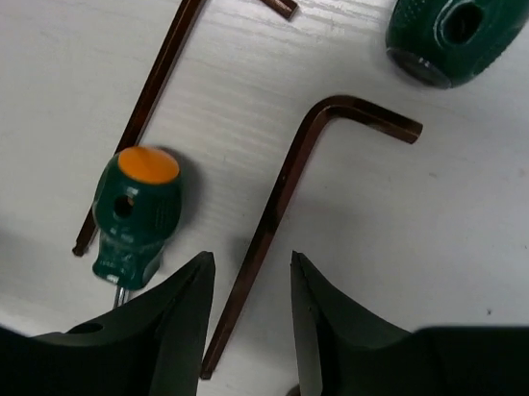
Query: Using column numbers that increase to the right, is the column of the green-handled screwdriver located at (138, 197) the bigger number compared with the hex key located at (360, 111)?
Result: no
Query: If you swept your gaze across the photo from one side edge to the other, which edge, right or left, should you start from to reach the green-handled screwdriver located at (138, 197) as early as possible?
Result: left
Query: Turn the image upside down: which of the hex key located at (360, 111) or the green-handled screwdriver located at (138, 197) would now appear higher?
Result: the green-handled screwdriver
Query: Is a rightward sweep from the image centre the one that risks meeting the hex key located at (360, 111)?
Result: yes
